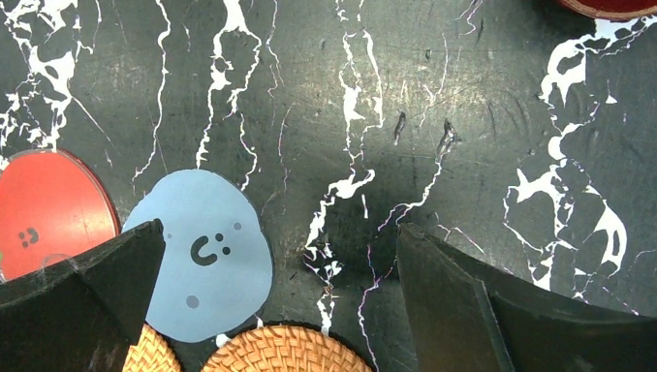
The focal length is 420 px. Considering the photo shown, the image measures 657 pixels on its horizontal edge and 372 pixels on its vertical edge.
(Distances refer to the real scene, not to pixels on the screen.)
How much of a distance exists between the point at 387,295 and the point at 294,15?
0.140 metres

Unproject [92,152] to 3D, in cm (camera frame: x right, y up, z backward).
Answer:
(-12.5, 1.8, -21.2)

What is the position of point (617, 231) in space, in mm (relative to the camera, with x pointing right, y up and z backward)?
(124, -19, -189)

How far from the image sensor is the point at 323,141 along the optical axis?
0.199 metres

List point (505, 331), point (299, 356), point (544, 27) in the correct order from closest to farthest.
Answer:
point (505, 331) < point (544, 27) < point (299, 356)

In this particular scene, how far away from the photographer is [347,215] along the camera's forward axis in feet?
0.660

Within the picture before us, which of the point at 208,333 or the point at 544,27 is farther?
the point at 208,333

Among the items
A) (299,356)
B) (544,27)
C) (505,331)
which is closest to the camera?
(505,331)

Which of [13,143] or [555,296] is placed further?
[13,143]

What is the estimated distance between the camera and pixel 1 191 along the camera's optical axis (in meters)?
0.220

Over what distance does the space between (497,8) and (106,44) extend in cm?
18.8

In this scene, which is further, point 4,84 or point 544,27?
point 4,84

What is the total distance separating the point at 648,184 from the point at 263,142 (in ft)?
0.554

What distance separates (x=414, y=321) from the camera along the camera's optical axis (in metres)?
0.131

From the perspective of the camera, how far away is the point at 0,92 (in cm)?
21.5

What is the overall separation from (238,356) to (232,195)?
0.081 meters

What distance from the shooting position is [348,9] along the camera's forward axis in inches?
7.55

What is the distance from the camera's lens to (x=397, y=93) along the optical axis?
7.60 inches

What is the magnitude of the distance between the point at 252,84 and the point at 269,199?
0.183ft

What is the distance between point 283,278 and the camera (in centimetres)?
20.8

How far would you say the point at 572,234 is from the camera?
191 millimetres

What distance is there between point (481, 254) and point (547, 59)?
0.293 ft

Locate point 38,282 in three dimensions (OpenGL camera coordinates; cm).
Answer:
(-6.3, -2.1, -8.6)
